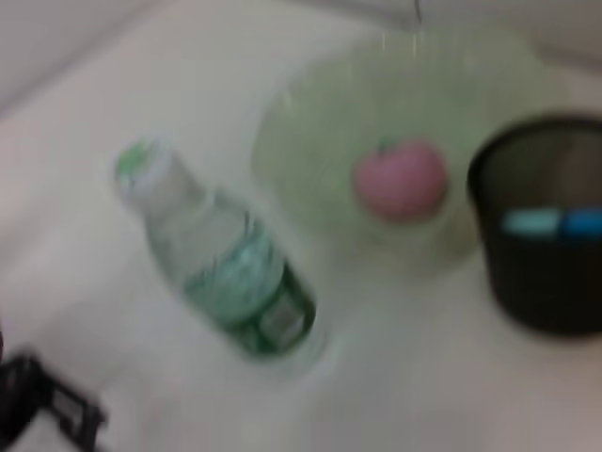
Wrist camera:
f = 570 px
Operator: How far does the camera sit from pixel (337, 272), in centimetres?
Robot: 39.3 cm or so.
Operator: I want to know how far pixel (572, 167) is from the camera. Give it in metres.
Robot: Somewhere near 0.284 m.
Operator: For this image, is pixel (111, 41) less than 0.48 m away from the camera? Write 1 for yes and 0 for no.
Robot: 0
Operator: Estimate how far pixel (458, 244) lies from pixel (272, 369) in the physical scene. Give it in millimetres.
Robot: Somewhere around 146 mm.
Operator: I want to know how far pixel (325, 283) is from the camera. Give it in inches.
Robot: It's 15.3 in away.
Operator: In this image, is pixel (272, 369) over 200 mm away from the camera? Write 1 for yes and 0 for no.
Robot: 1
